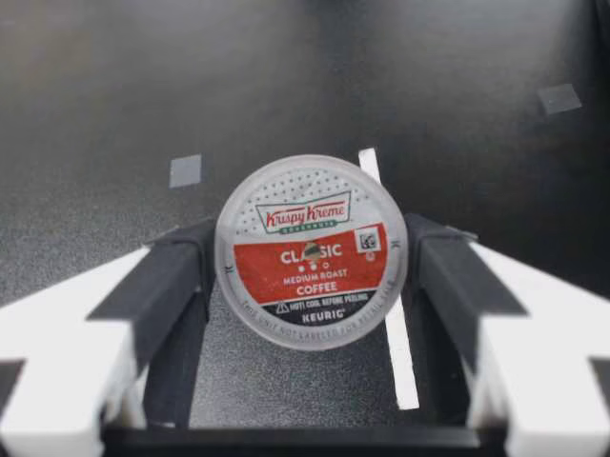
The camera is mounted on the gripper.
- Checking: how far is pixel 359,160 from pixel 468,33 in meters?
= 0.115
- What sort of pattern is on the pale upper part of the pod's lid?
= Small grey dots
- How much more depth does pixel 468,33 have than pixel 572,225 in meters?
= 0.085
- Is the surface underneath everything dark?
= Yes, the surface is black or very dark grey.
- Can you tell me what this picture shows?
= A Krispy Kreme coffee pod sits between two black and white gripper fingers, above a dark surface with a thin white strip and small grey squares on it.
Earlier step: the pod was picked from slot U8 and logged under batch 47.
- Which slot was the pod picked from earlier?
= The pod was picked from slot U8.
